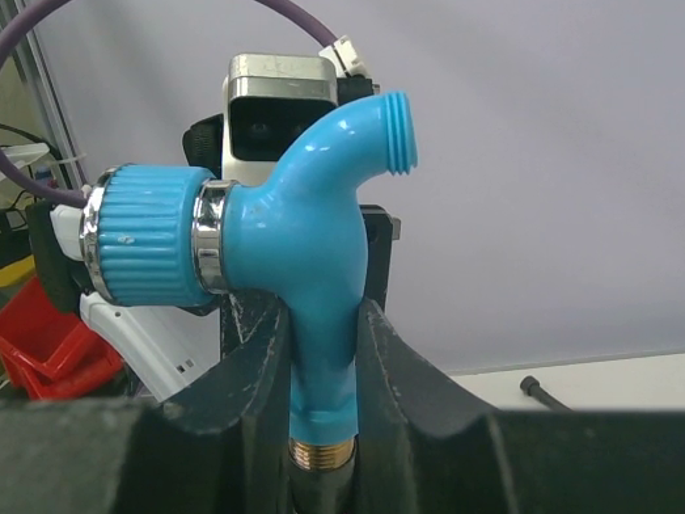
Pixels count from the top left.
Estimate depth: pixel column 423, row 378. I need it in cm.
9.0
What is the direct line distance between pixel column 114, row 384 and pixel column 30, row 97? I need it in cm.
43.2
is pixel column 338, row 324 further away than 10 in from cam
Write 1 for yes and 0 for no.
0
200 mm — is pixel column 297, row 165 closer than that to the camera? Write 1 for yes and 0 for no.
1
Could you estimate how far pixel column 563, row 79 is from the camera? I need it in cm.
63.3
